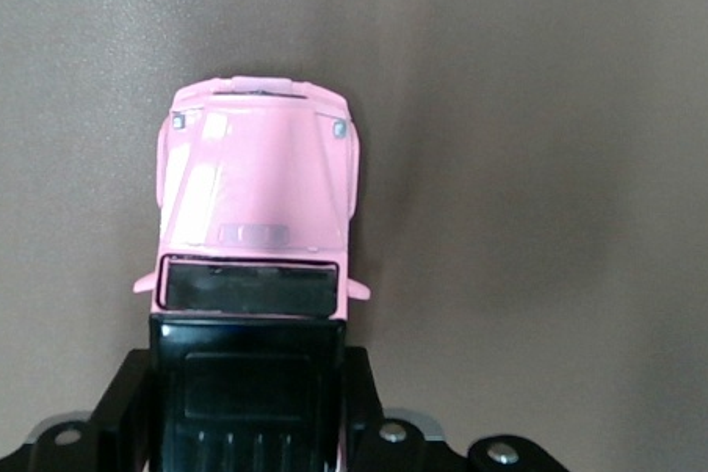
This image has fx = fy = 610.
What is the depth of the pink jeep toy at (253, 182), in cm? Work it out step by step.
Physical size ≈ 5.7 cm
Edge pixels: (250, 316), (257, 78)
Size in pixels = √((257 − 250)² + (316 − 78)²) = 238 px
Distance = focal length × physical size ÷ size in pixels = 610 × 5.7 ÷ 238 = 14.6 cm
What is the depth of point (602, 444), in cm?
19.3
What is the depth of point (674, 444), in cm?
19.3
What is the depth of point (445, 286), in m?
0.184
